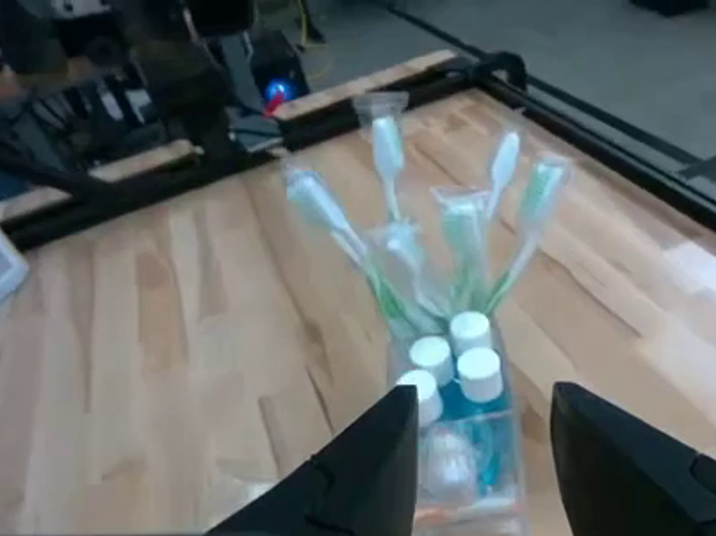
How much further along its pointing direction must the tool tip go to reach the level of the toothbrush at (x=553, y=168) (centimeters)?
19.9 centimeters.
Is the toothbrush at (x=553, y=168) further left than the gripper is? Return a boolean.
false
